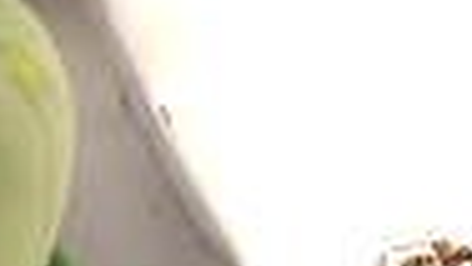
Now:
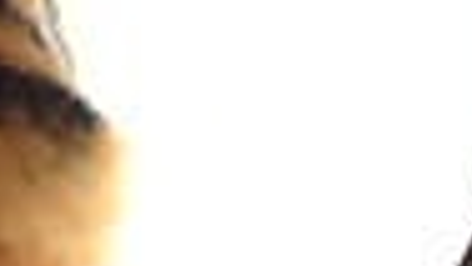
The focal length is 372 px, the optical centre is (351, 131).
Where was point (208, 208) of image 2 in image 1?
[298, 222]
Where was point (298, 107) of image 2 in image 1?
[357, 116]
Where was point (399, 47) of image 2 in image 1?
[431, 42]
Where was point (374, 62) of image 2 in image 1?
[413, 61]
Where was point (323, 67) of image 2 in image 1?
[370, 75]
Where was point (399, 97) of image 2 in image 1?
[441, 87]
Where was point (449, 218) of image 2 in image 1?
out of view
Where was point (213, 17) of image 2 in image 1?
[267, 53]
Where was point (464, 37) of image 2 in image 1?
out of view
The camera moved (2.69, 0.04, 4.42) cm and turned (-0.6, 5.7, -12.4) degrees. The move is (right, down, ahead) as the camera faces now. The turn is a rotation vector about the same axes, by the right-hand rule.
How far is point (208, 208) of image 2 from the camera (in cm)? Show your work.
In image 1: (298, 222)
Lens distortion: too large to triangulate
Estimated depth ≈ 37.5 cm
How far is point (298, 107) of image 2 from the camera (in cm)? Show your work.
In image 1: (357, 116)
Lens distortion: small
With the camera's turn undone = (357, 116) rotated by (0.6, -5.7, 12.4) degrees = (324, 110)
Disparity in x = 324 - 298 = 26 px
Pixels from centre = 324 - 351 = -27 px
Depth = (focal length * move right - pixels from centre * move ahead) / disparity = (372 * 2.69 - (-27) * 4.42) / 26 = (1000.68 - (-119.34)) / 26 = 1120.02 / 26 = 43.1 cm
